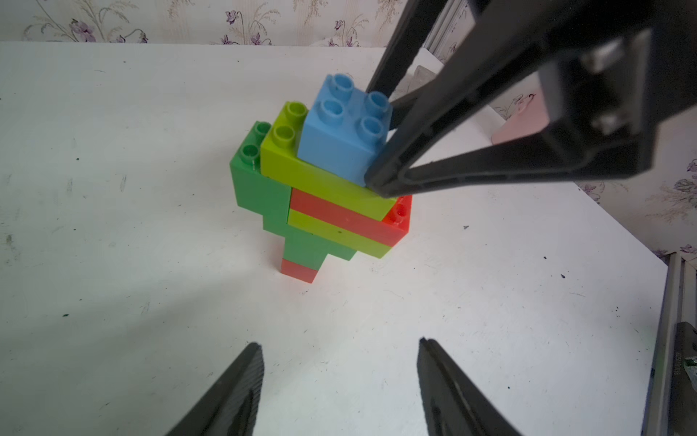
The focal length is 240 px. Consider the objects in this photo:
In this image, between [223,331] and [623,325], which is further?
[623,325]

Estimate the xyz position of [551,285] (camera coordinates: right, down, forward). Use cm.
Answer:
(29.0, 9.3, 34.3)

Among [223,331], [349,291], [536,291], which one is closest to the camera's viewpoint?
[223,331]

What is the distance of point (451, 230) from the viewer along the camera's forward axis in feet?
1.106

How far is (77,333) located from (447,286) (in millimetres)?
326

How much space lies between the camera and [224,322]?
19.9 cm

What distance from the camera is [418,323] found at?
0.251 metres

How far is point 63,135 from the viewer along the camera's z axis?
23.7 centimetres

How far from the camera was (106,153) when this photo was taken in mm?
241

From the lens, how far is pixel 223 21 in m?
0.401

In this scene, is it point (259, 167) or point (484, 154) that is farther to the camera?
point (259, 167)

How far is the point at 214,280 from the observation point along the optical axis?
0.697 ft

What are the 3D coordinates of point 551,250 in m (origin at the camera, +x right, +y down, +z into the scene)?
(0.327, 0.053, 0.386)

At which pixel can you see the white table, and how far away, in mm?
[113, 188], 226 mm

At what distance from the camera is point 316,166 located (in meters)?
0.098

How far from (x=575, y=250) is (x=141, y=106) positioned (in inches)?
25.85

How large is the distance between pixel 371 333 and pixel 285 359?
0.080 meters

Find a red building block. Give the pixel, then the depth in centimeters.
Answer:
(323,203), 11.5 centimeters

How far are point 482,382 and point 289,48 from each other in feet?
1.785
